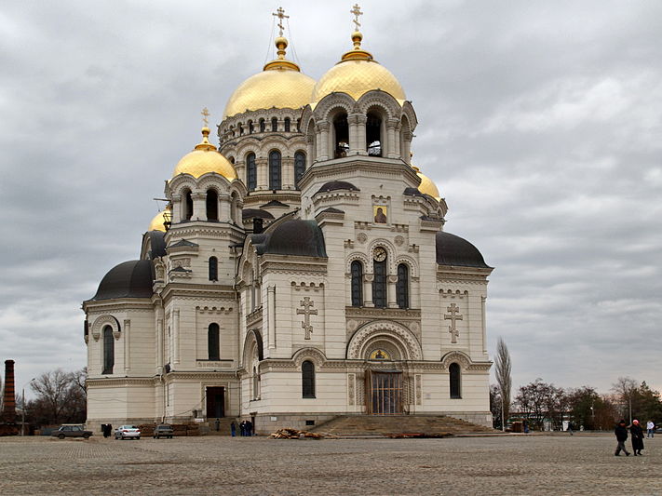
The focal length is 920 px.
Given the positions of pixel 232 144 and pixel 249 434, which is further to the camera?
pixel 232 144

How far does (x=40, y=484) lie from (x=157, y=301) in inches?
1474

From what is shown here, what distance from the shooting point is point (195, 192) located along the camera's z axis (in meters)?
50.9

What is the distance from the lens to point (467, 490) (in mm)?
13564

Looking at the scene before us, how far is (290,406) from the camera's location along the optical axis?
1606 inches

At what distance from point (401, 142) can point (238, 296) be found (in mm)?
12325

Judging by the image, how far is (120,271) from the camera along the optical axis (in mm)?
55713

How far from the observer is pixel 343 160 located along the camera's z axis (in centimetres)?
4400

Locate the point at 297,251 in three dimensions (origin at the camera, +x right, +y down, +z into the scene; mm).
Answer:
(-1529, 170, 42177)

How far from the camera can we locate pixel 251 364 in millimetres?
45236

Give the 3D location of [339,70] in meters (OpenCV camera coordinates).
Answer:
(0.41, -8.77, 45.53)

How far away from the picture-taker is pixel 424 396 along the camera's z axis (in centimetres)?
4333

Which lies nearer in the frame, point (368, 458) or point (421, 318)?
point (368, 458)

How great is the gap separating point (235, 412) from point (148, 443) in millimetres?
13858

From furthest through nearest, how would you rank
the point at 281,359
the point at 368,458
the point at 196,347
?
the point at 196,347
the point at 281,359
the point at 368,458

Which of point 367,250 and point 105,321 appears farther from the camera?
point 105,321

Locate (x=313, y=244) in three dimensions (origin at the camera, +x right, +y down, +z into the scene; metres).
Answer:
(-0.82, -0.17, 42.70)

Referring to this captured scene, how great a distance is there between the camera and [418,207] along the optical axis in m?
44.6

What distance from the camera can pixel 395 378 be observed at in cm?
4309

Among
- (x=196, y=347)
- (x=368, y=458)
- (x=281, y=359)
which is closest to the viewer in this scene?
(x=368, y=458)

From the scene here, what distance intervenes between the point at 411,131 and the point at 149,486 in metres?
33.1

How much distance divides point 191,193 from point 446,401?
18.3 meters

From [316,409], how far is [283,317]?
4352mm
